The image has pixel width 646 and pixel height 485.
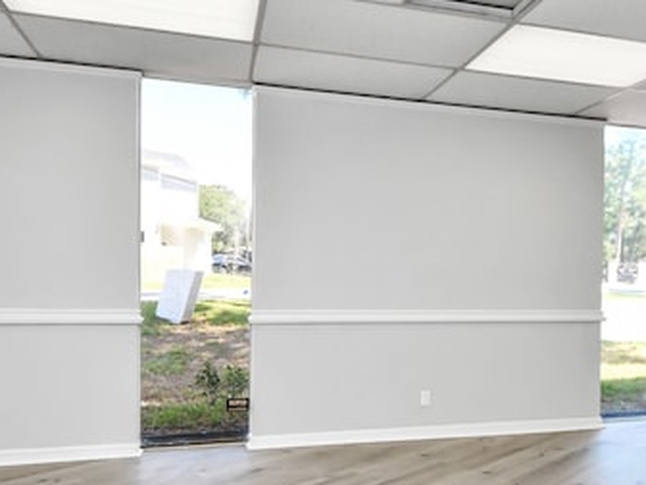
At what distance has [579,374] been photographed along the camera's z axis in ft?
15.3

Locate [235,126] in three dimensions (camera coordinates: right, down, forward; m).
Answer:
(-0.64, -0.85, 4.48)

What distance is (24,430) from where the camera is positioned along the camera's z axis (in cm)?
378

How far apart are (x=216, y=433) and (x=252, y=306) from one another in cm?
102

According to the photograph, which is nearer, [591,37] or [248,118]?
[591,37]

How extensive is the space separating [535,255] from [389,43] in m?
2.19

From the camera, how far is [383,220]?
14.5ft

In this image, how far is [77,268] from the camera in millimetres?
3912

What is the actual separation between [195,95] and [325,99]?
0.94 meters

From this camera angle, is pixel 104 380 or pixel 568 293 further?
pixel 568 293

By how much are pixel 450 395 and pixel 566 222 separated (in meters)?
1.70

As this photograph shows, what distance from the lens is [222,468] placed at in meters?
3.65

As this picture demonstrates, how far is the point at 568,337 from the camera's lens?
4661mm

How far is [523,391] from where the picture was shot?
179 inches

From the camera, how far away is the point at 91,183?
3.96 m

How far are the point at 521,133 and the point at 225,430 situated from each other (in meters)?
3.27

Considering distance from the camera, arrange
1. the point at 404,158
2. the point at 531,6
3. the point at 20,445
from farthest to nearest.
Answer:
the point at 404,158 > the point at 20,445 > the point at 531,6

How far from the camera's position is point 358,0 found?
116 inches

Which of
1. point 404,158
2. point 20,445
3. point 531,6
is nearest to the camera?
point 531,6

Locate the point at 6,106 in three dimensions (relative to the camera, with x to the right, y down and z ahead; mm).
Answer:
(-1954, -829, 3861)

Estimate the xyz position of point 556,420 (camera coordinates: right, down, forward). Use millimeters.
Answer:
(1911, 1453, 4576)

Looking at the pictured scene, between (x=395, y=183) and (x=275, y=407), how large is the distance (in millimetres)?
1864
